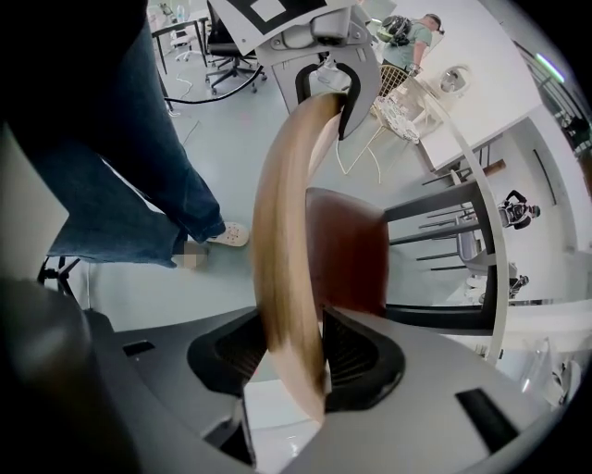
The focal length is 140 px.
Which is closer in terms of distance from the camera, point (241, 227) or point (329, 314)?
point (329, 314)

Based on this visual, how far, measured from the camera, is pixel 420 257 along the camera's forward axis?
3.427 ft

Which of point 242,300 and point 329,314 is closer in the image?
point 329,314

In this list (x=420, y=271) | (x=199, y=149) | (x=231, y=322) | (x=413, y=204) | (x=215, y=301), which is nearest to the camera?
(x=231, y=322)

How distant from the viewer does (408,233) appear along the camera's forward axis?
1.057 meters

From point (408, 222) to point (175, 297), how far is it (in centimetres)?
181.6

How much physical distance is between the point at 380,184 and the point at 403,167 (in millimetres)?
606

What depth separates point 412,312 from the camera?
0.304 meters

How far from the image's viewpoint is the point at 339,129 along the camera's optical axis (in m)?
0.142

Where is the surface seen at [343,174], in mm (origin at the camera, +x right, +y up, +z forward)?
(354, 477, 976)

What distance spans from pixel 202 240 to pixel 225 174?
433 mm

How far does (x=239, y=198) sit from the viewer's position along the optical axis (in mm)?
762

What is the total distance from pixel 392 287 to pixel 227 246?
1164mm

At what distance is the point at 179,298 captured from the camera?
57.8cm

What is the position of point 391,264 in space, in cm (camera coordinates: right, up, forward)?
(72.0, -20.5, 93.3)

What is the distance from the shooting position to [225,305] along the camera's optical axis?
641mm

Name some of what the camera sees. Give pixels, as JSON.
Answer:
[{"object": "seat", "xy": [347, 251]}, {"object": "backrest", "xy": [288, 260]}]

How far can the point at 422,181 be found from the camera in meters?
1.308
